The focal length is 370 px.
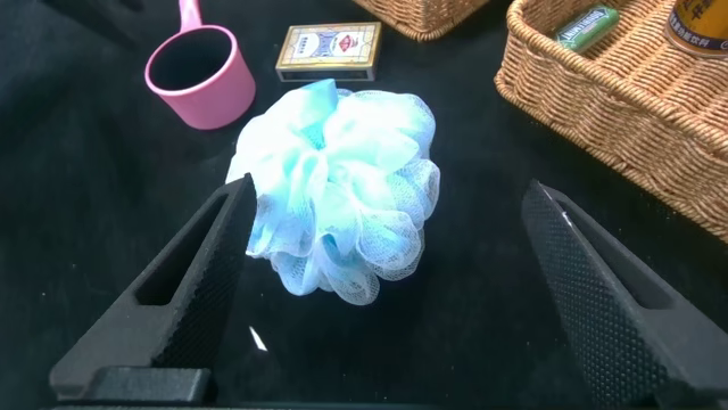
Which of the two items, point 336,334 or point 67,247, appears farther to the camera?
point 67,247

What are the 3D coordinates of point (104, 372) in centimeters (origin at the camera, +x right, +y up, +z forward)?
(-4.5, -2.9, 6.4)

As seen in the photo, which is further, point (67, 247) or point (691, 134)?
point (67, 247)

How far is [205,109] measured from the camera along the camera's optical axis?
332 millimetres

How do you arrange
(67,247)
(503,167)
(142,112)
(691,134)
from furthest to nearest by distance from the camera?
(142,112) → (67,247) → (503,167) → (691,134)

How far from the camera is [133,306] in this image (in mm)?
77

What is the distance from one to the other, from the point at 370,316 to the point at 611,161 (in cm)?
20.8

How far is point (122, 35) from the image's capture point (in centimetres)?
45.8

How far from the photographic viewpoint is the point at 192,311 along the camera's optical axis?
0.081 metres

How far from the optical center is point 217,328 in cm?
9.4

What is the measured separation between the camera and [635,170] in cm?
25.9

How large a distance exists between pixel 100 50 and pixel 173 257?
0.497 m

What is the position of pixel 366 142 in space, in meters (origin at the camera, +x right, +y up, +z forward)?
(0.003, 0.036, 0.202)

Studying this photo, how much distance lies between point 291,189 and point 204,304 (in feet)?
0.343

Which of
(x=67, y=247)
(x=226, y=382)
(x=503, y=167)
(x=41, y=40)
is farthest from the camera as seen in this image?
(x=41, y=40)

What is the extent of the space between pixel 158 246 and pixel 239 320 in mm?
103

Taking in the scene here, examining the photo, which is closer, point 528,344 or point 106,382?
point 106,382

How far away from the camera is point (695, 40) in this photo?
0.289m

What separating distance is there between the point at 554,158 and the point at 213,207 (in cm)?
26.3

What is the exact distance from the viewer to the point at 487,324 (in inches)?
9.39

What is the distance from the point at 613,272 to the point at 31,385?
376 mm

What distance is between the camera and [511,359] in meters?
0.227

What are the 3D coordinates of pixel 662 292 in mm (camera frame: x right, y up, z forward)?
(66, -18, 80)
